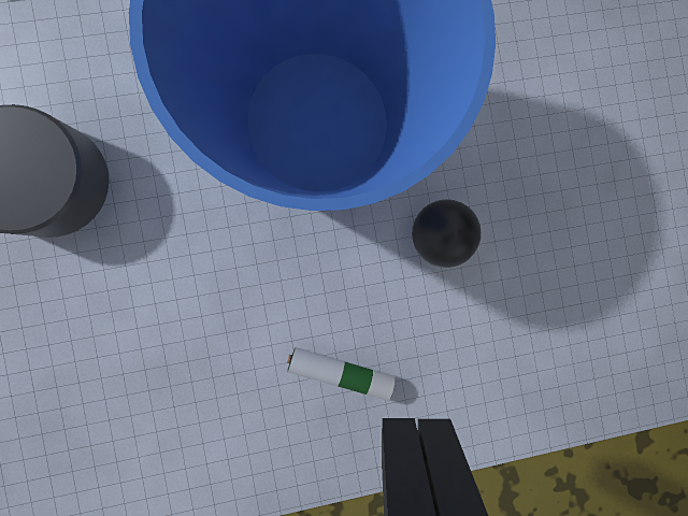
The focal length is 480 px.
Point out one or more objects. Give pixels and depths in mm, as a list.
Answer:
- cup (315, 90): 200 mm
- ball (446, 233): 179 mm
- battery (341, 374): 193 mm
- cylinder (25, 173): 173 mm

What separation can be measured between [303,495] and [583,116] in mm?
207

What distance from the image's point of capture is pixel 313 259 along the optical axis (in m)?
0.204

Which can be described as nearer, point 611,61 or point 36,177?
point 36,177

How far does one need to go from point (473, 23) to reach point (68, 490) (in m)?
0.225

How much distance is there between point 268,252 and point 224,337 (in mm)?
40

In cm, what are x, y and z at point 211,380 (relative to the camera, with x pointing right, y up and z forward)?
(-5.5, -5.1, 20.1)

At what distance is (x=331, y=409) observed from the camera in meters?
0.203

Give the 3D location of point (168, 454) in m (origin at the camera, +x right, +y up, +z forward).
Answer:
(-0.072, -0.081, 0.199)

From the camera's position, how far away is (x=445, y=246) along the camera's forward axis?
0.180 metres

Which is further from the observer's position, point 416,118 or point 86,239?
point 86,239

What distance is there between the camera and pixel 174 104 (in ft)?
0.411

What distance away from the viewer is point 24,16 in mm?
198

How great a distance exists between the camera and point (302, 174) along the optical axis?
200 millimetres

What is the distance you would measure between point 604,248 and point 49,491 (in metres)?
0.256

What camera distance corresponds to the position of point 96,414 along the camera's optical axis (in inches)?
7.79

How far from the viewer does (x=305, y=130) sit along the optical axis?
20.0 cm
